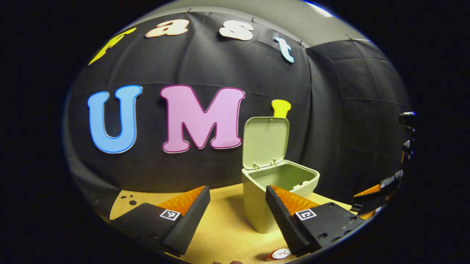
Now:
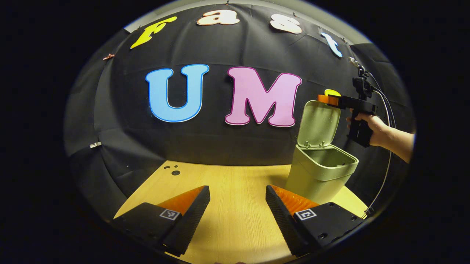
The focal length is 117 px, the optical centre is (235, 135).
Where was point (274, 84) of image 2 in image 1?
[213, 102]
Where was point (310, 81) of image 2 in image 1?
[255, 93]
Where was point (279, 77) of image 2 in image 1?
[219, 93]
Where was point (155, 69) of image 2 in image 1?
[95, 92]
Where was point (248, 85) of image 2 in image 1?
[183, 107]
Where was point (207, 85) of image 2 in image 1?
[142, 109]
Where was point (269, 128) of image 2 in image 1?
[213, 151]
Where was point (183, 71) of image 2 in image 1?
[116, 94]
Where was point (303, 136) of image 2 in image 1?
[249, 158]
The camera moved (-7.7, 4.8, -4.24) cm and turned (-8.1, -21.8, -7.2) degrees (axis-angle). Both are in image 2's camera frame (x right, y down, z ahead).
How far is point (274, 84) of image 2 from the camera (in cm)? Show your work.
Same point in image 1: (213, 102)
Lens distortion: too large to triangulate
Estimated depth ≈ 48.0 cm
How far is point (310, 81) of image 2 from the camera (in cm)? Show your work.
Same point in image 1: (255, 93)
Lens distortion: too large to triangulate
Estimated depth ≈ 47.1 cm
